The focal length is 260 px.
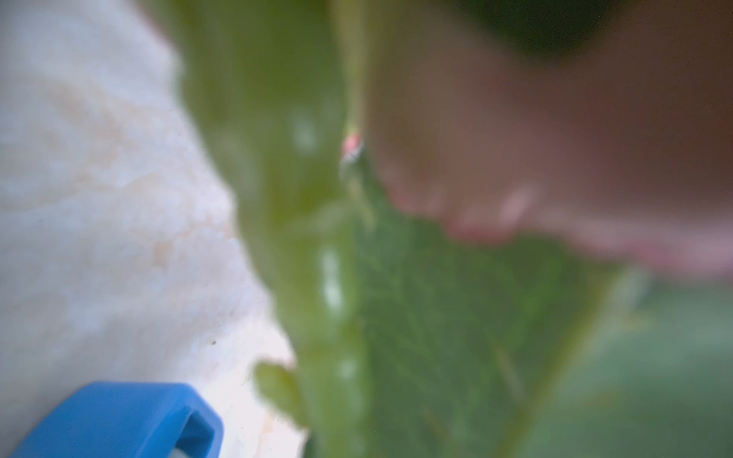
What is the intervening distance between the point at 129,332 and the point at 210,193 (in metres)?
0.117

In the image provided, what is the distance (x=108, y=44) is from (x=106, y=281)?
0.125 m

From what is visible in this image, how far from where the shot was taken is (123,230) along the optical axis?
0.474ft

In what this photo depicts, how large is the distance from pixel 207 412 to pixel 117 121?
0.159 m

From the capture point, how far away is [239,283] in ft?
0.837

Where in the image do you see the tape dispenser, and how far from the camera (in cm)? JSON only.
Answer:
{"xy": [119, 412], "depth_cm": 10.7}

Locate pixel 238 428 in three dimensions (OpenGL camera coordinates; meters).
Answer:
(-0.120, -0.167, -0.233)

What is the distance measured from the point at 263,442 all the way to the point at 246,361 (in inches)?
3.65

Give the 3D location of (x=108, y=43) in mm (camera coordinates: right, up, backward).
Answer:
(-148, 101, -145)

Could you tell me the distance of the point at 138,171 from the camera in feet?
0.513

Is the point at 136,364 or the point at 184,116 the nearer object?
the point at 136,364

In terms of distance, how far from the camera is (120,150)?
0.483 ft

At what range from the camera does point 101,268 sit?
0.430ft

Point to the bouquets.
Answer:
[436, 317]

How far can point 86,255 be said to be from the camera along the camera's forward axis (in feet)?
0.411

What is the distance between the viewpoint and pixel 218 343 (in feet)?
0.708

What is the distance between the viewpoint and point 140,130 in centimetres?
16.1

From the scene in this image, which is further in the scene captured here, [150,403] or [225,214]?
[225,214]

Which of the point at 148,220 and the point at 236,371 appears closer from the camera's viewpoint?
the point at 148,220
